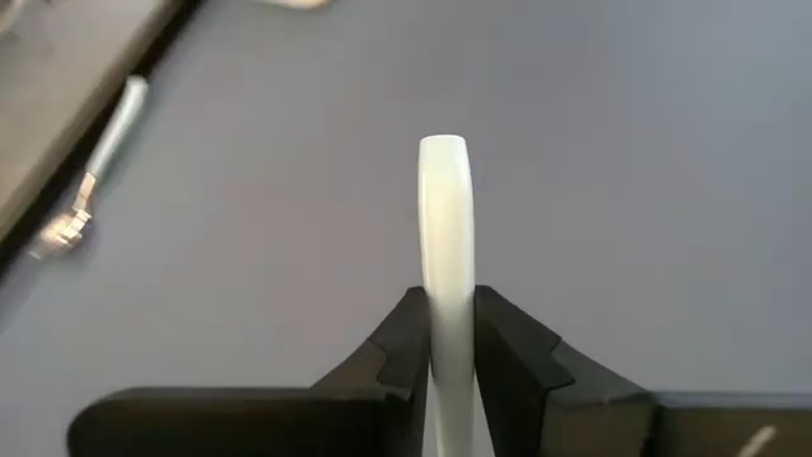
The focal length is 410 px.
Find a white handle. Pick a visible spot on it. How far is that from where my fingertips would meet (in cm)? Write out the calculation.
Where the fingertips would meet: pixel (447, 304), depth ~ 11.0 cm
White handle: pixel (128, 109), depth ~ 31.8 cm
Forward = object depth - fingertip depth = 31.8 - 11.0 = 20.8 cm
Right of the fingertips ~ -23.0 cm
Down from the fingertips ~ -11.5 cm
Distance = sqrt(forward**2 + right**2 + down**2) = sqrt(20.8**2 + (-23.0)**2 + (-11.5)**2) = 33.1 cm
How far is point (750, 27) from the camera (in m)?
0.24
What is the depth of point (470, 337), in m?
0.10
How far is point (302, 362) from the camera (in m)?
0.22
